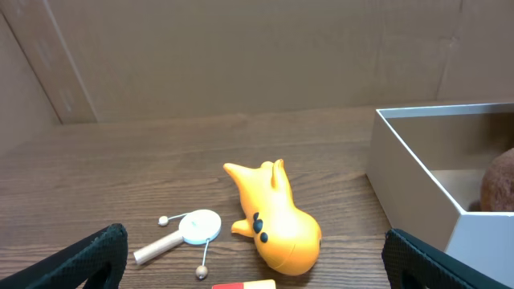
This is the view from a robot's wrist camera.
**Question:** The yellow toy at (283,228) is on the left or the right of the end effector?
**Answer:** Right, I think.

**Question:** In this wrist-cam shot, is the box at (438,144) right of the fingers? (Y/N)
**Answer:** Y

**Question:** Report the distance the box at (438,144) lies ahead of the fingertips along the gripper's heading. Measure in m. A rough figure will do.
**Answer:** Approximately 0.25 meters.

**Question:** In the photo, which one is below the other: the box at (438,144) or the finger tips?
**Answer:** The finger tips appear below the box at (438,144) in the photo.

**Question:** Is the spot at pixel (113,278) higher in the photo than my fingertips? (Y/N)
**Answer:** N.

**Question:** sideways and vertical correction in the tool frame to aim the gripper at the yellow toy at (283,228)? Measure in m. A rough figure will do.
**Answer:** Go 0.02 meters right and 0.10 meters down.

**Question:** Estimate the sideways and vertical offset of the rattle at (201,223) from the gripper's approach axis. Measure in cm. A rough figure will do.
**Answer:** The gripper should go 7 centimeters left and 15 centimeters down.

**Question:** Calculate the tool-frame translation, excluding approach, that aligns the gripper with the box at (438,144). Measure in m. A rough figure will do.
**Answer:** The in-plane displacement from the gripper axis to the box at (438,144) amounts to 0.24 meters right and 0.08 meters down.

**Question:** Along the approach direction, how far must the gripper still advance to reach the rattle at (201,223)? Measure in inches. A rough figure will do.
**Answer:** Around 7 inches to go.

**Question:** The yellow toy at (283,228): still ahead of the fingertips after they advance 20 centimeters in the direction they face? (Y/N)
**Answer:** N

